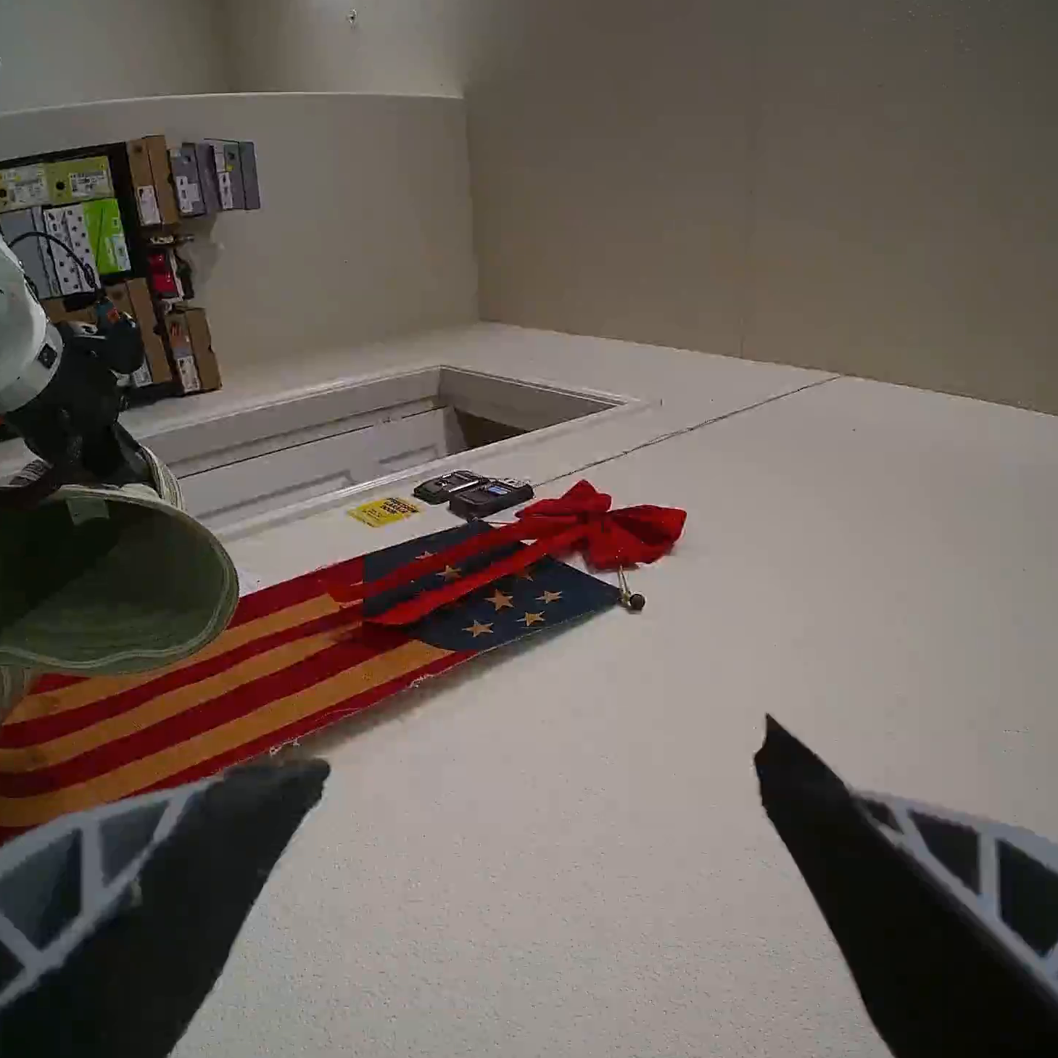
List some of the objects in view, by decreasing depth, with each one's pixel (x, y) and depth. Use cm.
cardboard box: [183, 359], 203.6 cm
cardboard box: [189, 186], 188.4 cm
cardboard box: [149, 156], 177.6 cm
cardboard box: [77, 180], 168.3 cm
red bow: [583, 518], 105.6 cm

